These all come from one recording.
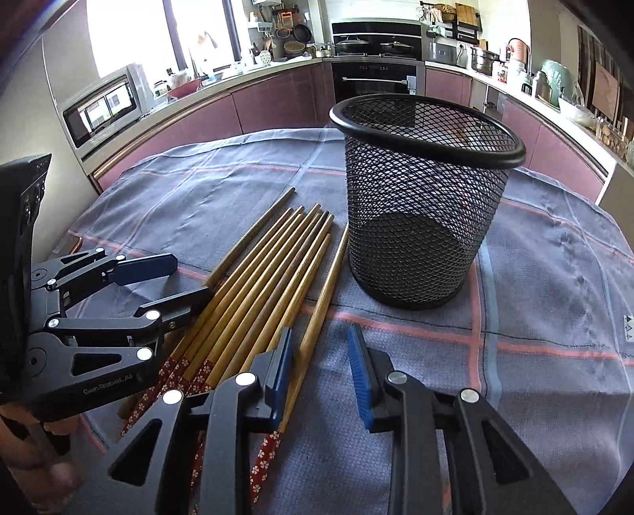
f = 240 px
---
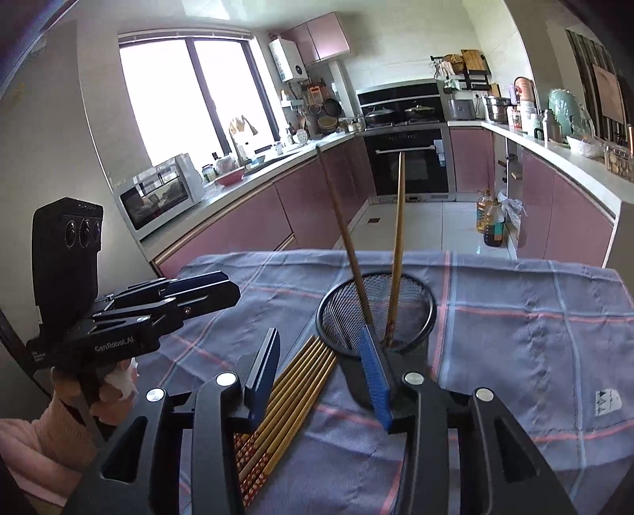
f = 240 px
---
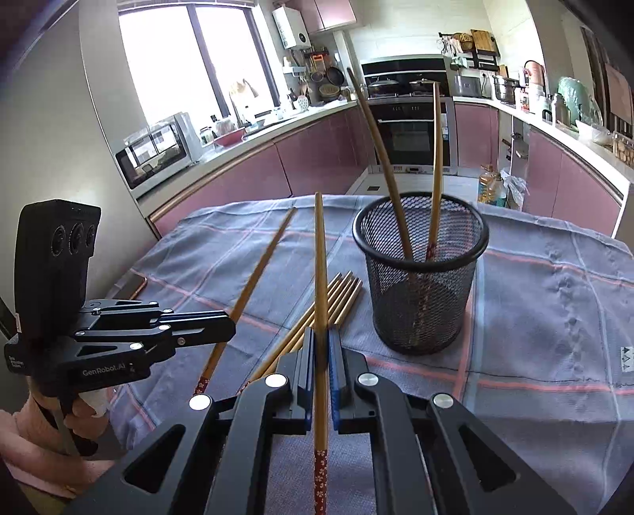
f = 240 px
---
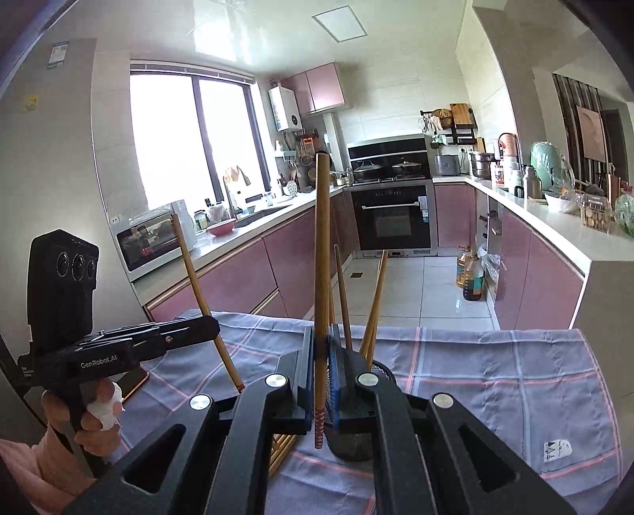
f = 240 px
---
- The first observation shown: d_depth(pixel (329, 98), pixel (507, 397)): 1781 millimetres
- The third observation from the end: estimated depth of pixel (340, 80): 2112 millimetres
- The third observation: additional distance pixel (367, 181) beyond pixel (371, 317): 2014 millimetres
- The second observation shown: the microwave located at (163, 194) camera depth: 818 millimetres
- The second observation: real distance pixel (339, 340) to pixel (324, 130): 2812 millimetres
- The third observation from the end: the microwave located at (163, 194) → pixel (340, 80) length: 2457 millimetres
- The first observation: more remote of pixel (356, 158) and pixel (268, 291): Pixel (268, 291)
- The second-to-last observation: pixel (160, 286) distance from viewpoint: 349 millimetres
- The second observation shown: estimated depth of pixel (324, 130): 2430 millimetres
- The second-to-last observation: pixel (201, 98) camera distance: 1252 millimetres
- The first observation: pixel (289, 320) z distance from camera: 134 millimetres
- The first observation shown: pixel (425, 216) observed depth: 86 millimetres
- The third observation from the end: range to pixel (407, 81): 1813 millimetres
